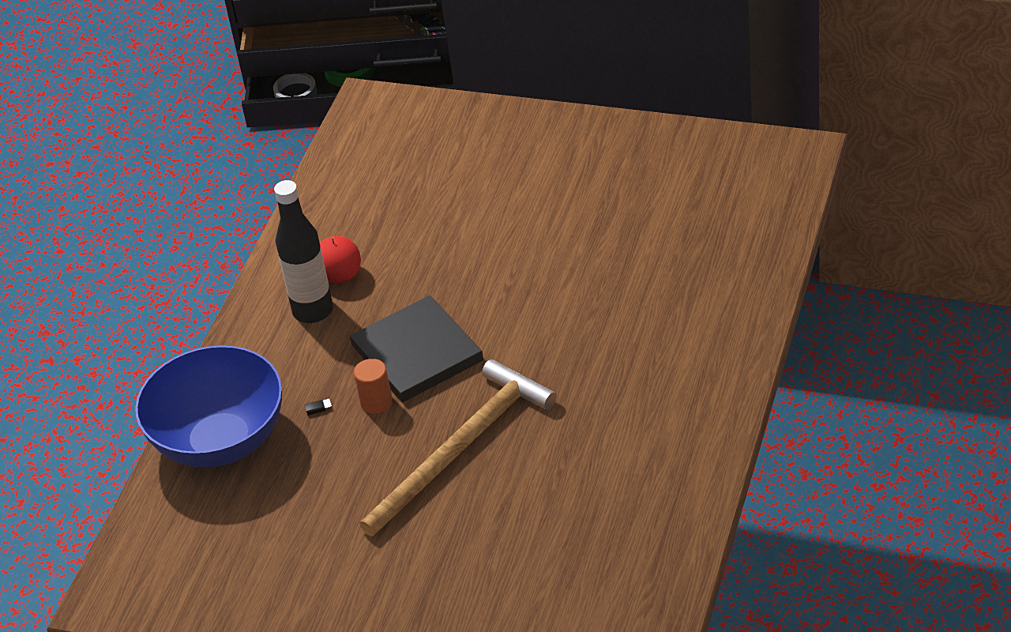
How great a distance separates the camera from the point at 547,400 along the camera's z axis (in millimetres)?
2968

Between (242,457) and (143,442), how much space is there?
1293 millimetres

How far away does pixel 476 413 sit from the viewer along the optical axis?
2957 mm

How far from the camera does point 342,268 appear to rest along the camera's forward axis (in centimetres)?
316.2

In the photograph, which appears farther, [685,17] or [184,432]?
[685,17]

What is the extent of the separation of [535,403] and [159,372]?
1.687ft

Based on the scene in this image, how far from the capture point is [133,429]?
165.60 inches

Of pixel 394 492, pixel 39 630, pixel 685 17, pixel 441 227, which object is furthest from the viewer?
pixel 39 630

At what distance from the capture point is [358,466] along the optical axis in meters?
2.942

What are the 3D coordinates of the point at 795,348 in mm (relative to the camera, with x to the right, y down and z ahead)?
(551, 62, 4183)

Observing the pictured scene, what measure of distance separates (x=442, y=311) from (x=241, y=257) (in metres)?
1.491

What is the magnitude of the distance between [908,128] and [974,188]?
6.88 inches

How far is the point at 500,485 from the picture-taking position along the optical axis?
113.89 inches

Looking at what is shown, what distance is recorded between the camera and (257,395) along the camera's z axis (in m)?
3.024

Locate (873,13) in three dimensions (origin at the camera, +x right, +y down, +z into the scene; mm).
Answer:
(636, -524, 3815)

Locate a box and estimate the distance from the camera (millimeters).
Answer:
(418, 347), 3063 millimeters

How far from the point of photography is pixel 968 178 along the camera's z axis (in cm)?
400.9

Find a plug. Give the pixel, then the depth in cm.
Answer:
(317, 407), 301.5 cm

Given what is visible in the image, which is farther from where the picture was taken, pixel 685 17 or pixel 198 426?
pixel 685 17
